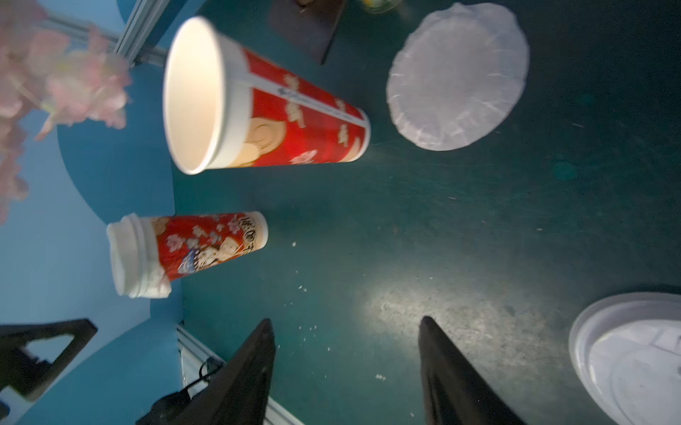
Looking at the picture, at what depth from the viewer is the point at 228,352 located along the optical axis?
50.1 centimetres

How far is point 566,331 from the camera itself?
0.573 ft

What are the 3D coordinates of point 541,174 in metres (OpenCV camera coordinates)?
(0.152, -0.021, 0.179)

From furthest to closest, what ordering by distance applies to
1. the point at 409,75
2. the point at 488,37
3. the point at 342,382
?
the point at 342,382 > the point at 409,75 > the point at 488,37

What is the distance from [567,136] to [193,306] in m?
0.75

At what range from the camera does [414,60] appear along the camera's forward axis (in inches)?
9.03

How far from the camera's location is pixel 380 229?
26.4 centimetres

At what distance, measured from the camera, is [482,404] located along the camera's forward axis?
0.193 feet

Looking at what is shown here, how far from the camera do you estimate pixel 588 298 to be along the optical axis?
6.58 inches

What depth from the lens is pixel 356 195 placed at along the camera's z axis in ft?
0.93

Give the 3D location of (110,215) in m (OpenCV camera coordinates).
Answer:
(-0.563, 0.025, 0.587)

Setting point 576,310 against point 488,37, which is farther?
point 488,37

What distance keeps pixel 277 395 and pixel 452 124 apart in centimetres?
46.4

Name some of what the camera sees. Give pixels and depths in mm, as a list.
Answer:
- leak-proof paper (457,77): 207 mm
- open milk tea cup (265,110): 149 mm

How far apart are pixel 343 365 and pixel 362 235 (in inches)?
6.45

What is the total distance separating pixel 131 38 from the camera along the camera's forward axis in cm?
54.7

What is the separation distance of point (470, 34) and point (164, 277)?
15.21 inches

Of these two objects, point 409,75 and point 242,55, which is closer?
point 242,55
